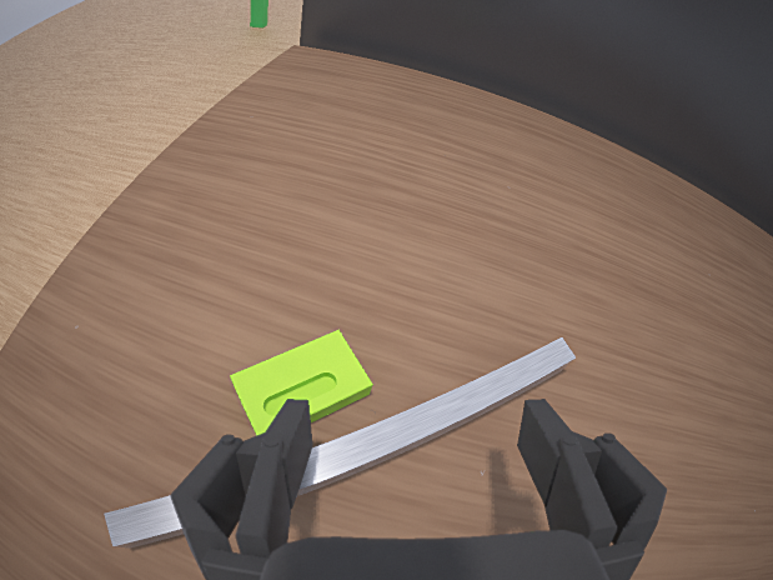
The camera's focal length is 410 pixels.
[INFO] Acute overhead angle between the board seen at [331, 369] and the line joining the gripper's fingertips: 33 deg
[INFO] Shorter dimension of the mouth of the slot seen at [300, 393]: 1 cm
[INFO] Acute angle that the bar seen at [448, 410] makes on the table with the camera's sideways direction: 26 deg
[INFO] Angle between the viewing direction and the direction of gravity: 38 deg
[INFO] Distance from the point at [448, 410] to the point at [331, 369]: 6 cm
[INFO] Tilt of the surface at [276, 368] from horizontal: 0 deg
